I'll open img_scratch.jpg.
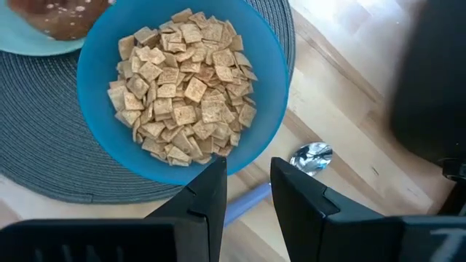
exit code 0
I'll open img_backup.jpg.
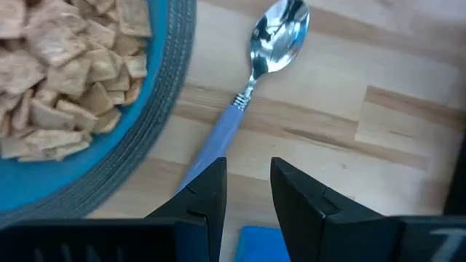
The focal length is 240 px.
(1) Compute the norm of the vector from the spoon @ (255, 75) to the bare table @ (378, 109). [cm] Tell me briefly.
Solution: Straight-line distance, the spoon @ (255, 75) to the bare table @ (378, 109): 10.5 cm.
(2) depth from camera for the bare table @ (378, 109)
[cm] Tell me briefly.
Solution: The bare table @ (378, 109) is at a depth of 18.9 cm.
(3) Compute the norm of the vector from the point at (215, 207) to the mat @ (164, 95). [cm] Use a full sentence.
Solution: The segment joining the point at (215, 207) and the mat @ (164, 95) has a length of 11.9 cm.
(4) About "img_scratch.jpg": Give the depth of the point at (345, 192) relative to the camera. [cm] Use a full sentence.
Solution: Measured from the camera, the point at (345, 192) is 28.6 cm away.
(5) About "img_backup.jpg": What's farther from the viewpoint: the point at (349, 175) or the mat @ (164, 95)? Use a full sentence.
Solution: Out of the point at (349, 175) and the mat @ (164, 95), the one further from the camera is the point at (349, 175).
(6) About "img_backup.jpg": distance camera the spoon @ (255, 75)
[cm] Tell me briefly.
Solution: The spoon @ (255, 75) appears at a camera distance of 17.2 cm.
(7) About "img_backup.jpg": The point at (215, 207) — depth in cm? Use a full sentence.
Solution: From the lens, the point at (215, 207) is about 6.7 cm away.
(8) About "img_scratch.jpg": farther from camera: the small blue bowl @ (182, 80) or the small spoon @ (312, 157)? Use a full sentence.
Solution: Comparing the small blue bowl @ (182, 80) with the small spoon @ (312, 157), the object at greater depth is the small spoon.
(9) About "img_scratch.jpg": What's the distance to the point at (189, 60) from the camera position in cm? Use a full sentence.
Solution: The estimated depth of the point at (189, 60) from the camera is 23.3 cm.
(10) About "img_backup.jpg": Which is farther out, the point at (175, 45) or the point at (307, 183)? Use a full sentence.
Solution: Comparing the point at (307, 183) and the point at (175, 45), the more distant object is the point at (175, 45).
